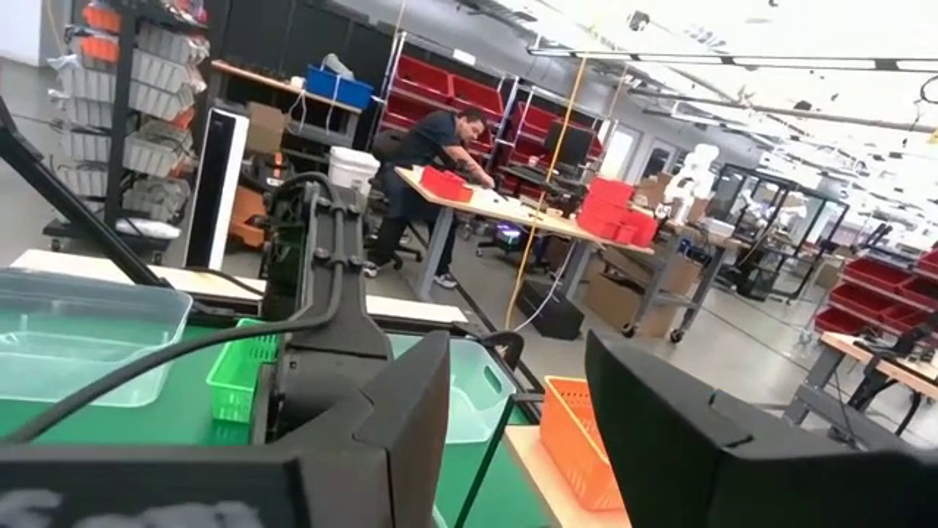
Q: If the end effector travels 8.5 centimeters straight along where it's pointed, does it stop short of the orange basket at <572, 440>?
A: yes
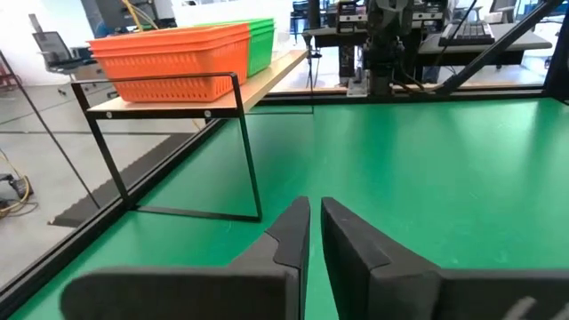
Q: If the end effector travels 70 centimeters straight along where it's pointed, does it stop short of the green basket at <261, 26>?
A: no
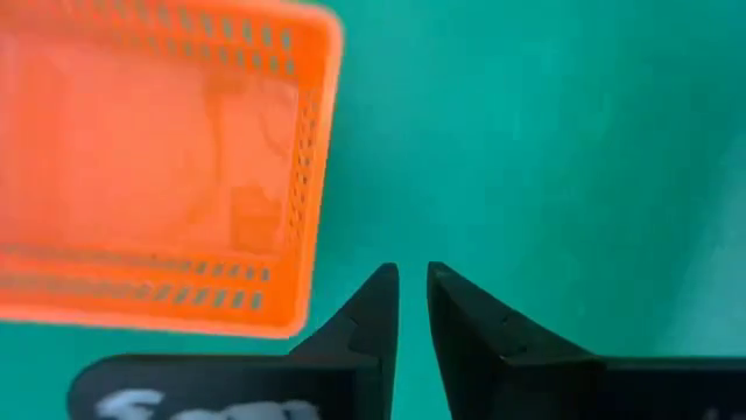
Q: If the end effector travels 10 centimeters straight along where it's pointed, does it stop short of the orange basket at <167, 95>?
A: no
